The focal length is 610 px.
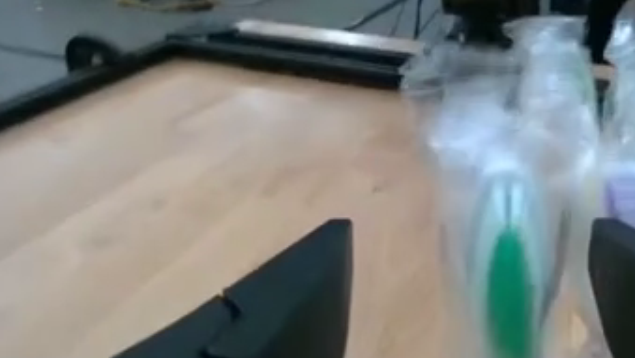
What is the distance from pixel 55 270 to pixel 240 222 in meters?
0.11

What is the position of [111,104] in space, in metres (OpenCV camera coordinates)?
(-0.196, -0.074, 0.620)

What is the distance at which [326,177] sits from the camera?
18.76 inches

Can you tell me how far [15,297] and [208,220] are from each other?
0.12 meters

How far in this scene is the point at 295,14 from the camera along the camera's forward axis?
400.0cm

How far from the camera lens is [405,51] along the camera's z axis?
2.289 ft

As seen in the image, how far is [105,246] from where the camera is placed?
0.41 m

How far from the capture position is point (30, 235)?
423mm

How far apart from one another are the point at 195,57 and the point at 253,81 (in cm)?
10.7

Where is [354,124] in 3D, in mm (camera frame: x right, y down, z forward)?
(36, -51, 560)

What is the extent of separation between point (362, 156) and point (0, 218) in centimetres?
25.9

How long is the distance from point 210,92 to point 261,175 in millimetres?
190

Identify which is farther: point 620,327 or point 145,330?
point 145,330

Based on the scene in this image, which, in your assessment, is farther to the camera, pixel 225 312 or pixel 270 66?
pixel 270 66

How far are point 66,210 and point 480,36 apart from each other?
38.3 centimetres

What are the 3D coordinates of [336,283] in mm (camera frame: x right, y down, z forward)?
(3, 15, 91)

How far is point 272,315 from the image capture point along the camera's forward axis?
0.07 m

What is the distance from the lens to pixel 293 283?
80 mm

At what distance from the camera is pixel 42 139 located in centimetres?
55.4

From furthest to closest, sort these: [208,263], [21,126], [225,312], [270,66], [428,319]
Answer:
[270,66], [21,126], [208,263], [428,319], [225,312]

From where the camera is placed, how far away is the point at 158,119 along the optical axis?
585 millimetres

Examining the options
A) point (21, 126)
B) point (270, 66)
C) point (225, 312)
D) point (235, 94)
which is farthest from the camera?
point (270, 66)
